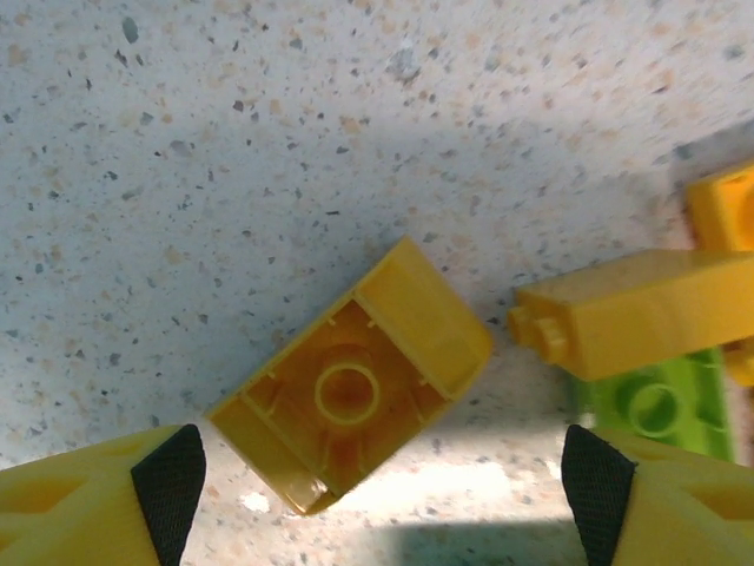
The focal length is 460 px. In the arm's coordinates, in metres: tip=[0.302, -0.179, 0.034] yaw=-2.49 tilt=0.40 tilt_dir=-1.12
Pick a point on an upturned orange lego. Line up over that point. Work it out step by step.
Upturned orange lego: pixel (354, 395)
Going straight down, the gripper lands at: (382, 447)
Error right in the picture ≈ -0.006 m
Error up in the picture ≈ 0.009 m
Picture right, in the arm's axes = (cos(yaw), sin(yaw)) = (cos(-2.49), sin(-2.49)) = (-0.795, -0.606)
Picture up, in the arm's axes = (-sin(yaw), cos(yaw)) = (0.606, -0.795)
Move = error right · picture right + error up · picture up = -0.006 · (-0.795, -0.606) + 0.009 · (0.606, -0.795) = (0.010, -0.004) m
New position = tip + move = (0.302, -0.179) + (0.010, -0.004) = (0.312, -0.183) m
Length of the move = √(0.010² + (-0.004)²) = 0.011 m
Lined up before moving (within 0.02 m)? 0.011 < 0.02, so yes
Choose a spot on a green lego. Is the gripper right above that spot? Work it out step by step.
Green lego: pixel (661, 407)
Going straight down, the gripper lands at: (382, 447)
Error right in the picture ≈ 0.070 m
Error up in the picture ≈ 0.002 m
Picture right, in the arm's axes = (cos(yaw), sin(yaw)) = (cos(-2.49), sin(-2.49)) = (-0.795, -0.606)
Picture up, in the arm's axes = (-sin(yaw), cos(yaw)) = (0.606, -0.795)
Move = error right · picture right + error up · picture up = 0.070 · (-0.795, -0.606) + 0.002 · (0.606, -0.795) = (-0.054, -0.044) m
New position = tip + move = (0.302, -0.179) + (-0.054, -0.044) = (0.248, -0.223) m
Length of the move = √((-0.054)² + (-0.044)²) = 0.070 m
Lined up (within 0.02 m)? 0.070 ≥ 0.02, so no
